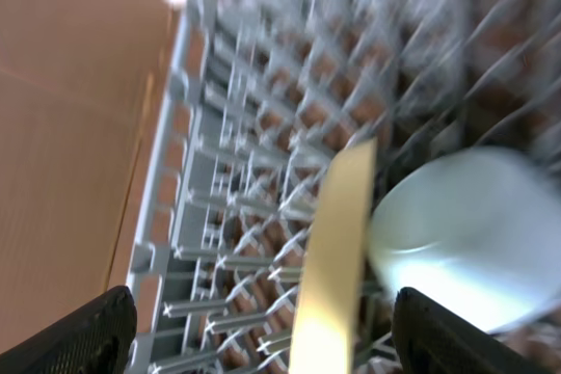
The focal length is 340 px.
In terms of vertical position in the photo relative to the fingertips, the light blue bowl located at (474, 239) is further up.
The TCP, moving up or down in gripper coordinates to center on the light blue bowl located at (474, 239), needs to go 1.0 inches down.
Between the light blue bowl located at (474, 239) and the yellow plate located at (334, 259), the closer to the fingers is the yellow plate.
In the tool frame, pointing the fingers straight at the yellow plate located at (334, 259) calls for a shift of 1.3 inches right and 0.9 inches down.
